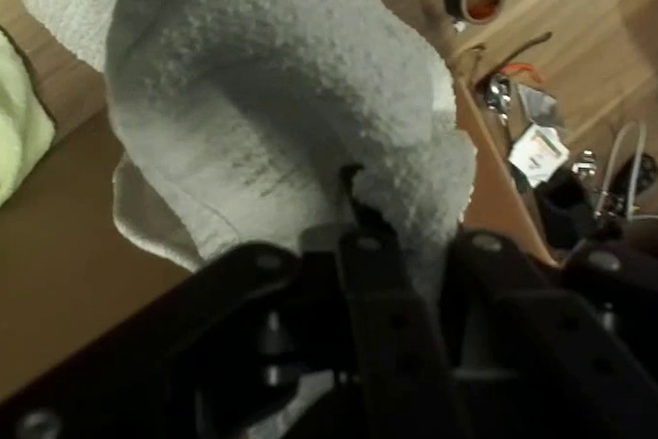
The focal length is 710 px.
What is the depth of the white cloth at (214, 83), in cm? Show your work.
Physical size ≈ 6.6 cm
Opposite edges: (112, 126), (388, 11)
Size in pixels = sqrt((388 - 112)^2 + (126 - 11)^2) = 299 px
Depth = focal length * physical size / size in pixels = 710 * 6.6 / 299 = 15.7 cm
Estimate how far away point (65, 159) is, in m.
0.533
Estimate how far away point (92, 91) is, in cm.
55.4
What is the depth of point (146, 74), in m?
0.153
